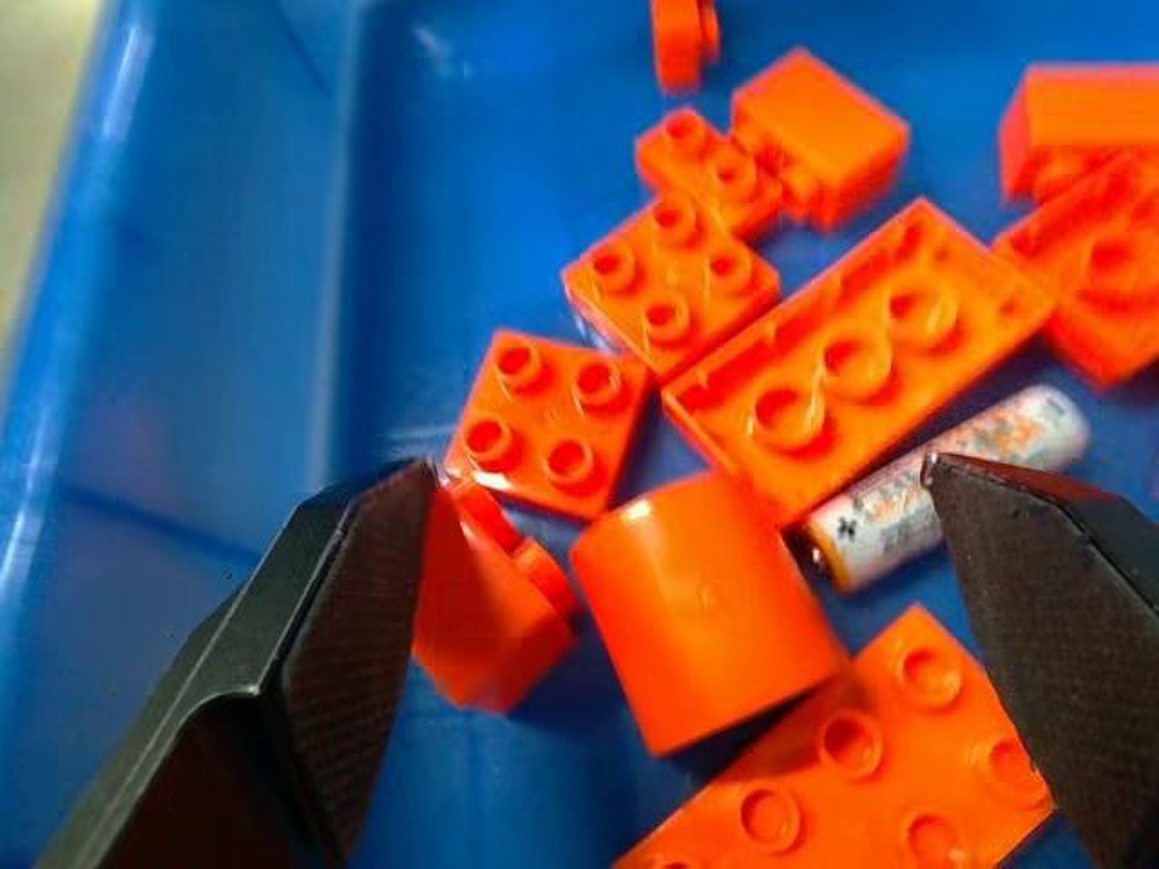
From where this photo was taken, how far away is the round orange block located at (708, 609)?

Roughly 9.5 centimetres

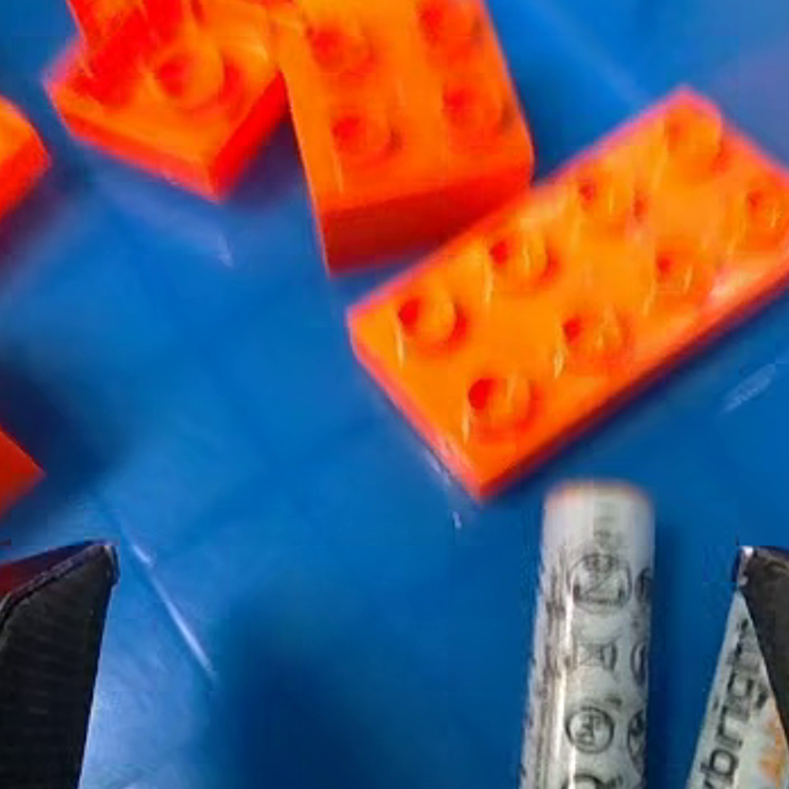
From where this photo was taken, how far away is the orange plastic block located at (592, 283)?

Roughly 12.2 centimetres

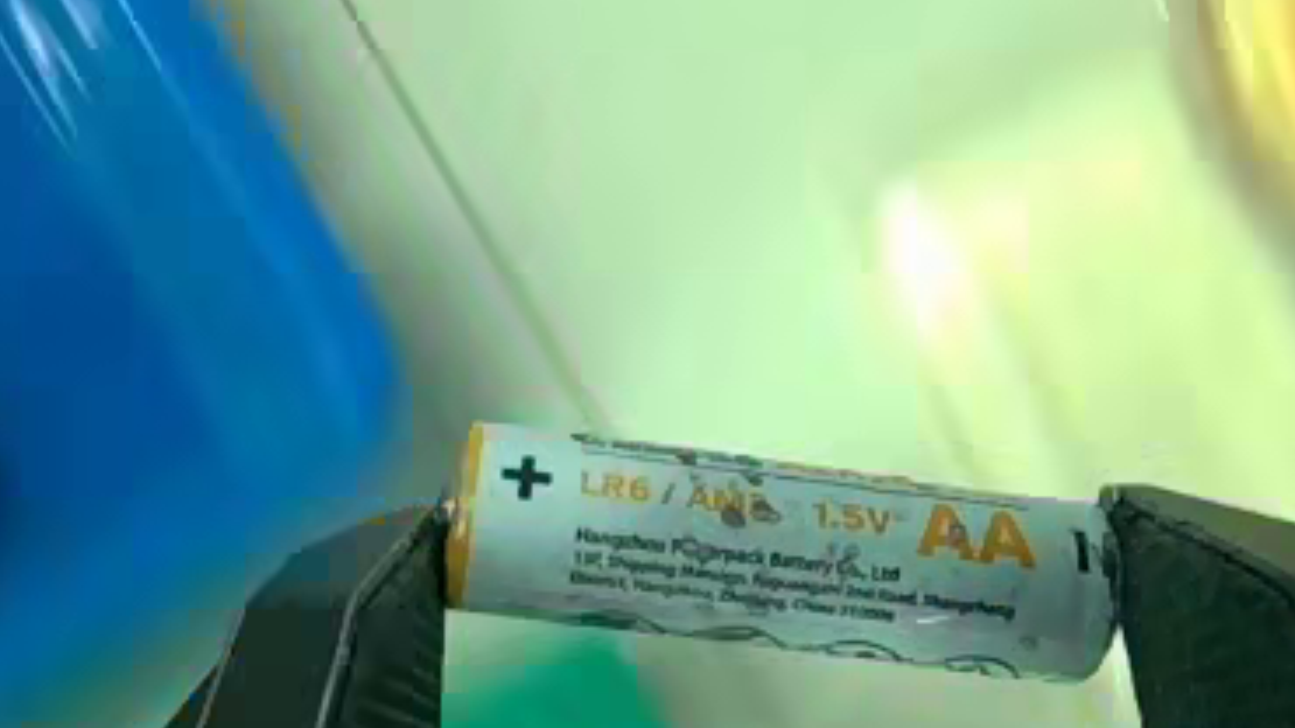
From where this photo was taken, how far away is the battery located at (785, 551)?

Roughly 10.1 centimetres

